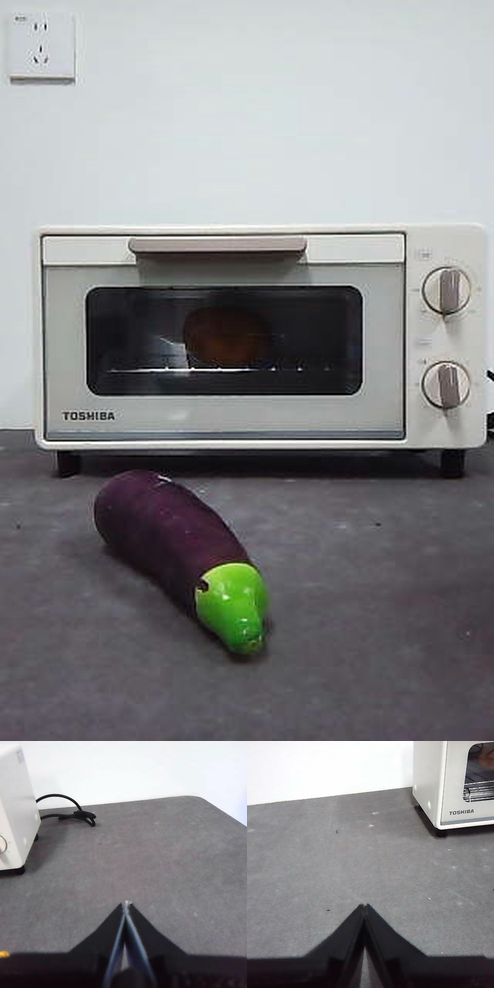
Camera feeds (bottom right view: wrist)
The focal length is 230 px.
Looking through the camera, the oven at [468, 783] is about three hundred seventy millimetres away.
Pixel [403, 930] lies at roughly two hundred sixty-four millimetres from the camera.
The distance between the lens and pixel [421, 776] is four hundred seventy-six millimetres.
